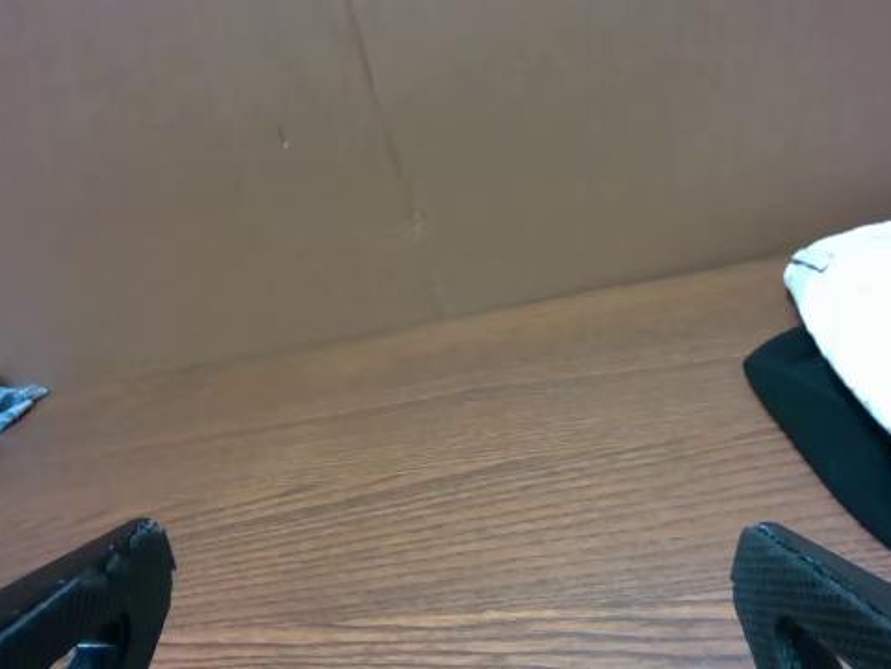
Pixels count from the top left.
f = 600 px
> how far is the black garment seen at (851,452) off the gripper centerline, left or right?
216mm to the right
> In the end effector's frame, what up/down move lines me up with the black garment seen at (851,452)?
123mm down
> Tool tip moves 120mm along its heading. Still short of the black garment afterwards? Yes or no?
yes
